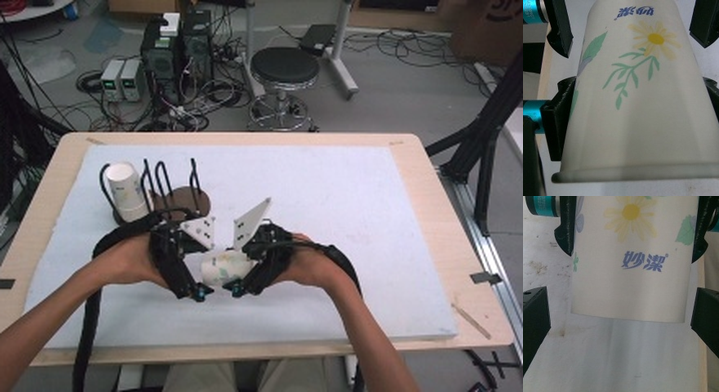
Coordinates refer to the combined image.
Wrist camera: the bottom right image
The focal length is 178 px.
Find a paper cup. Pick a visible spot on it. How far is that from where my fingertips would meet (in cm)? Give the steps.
Where the fingertips would meet: at (619, 305), depth ≈ 11.4 cm
Paper cup: at (632, 278), depth ≈ 6.7 cm
Forward = object depth - fingertip depth = 6.7 - 11.4 = -4.7 cm
Right of the fingertips ≈ 0.1 cm
Down from the fingertips ≈ -1.3 cm
Distance = sqrt(forward^2 + right^2 + down^2) = sqrt((-4.7)^2 + 0.1^2 + (-1.3)^2) = 4.9 cm
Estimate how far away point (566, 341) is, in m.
0.180
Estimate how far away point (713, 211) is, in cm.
8.4
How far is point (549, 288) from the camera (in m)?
0.189
